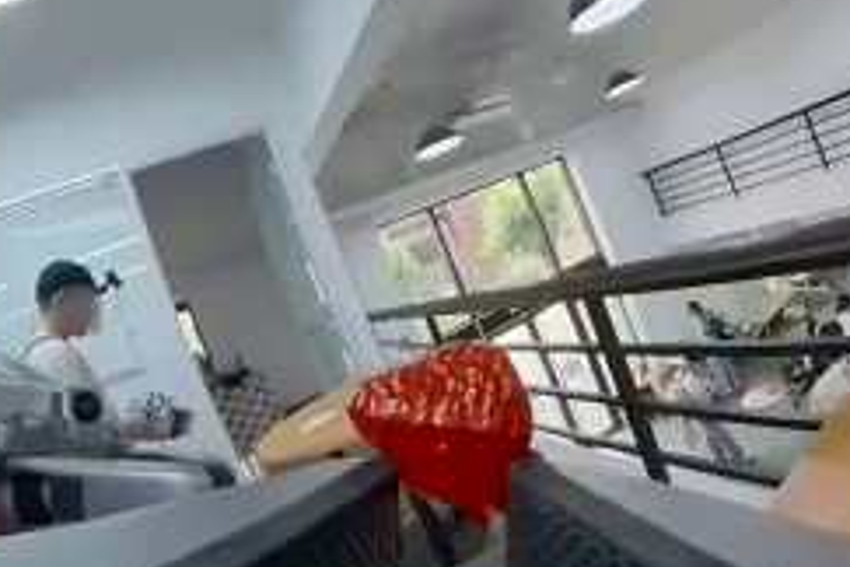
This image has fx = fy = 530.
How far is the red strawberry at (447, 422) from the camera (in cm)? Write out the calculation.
Actual span: about 3.6 cm
Opposite edges: (417, 363), (494, 516)
Apparent span = sqrt((494 - 417)^2 + (516 - 363)^2) = 171 px
Distance = focal length * actual span / apparent span = 530 * 3.6 / 171 = 11.2 cm
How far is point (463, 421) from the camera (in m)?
0.102
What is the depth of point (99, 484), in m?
0.188
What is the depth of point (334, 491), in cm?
8.5
